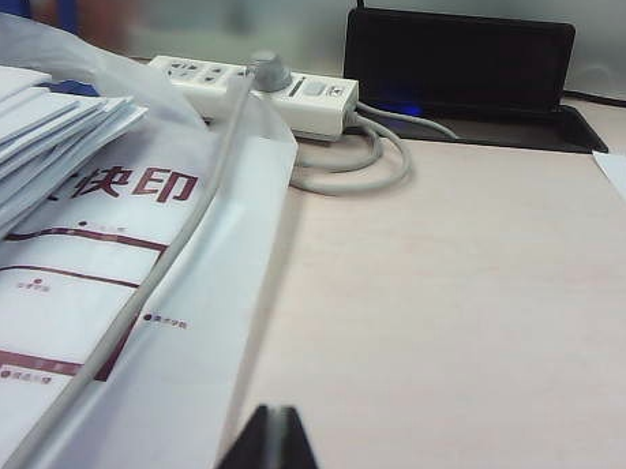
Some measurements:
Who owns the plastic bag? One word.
Unknown
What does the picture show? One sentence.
A pale tabletop holds a white power strip with a grey cord plugged in, a printed white plastic bag with a stack of papers on it, and a black object at the back.
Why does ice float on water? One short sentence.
Ice is less dense than liquid water.
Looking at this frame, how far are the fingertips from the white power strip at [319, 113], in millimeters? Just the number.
420
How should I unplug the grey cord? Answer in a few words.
Grip the plug, not the cord.
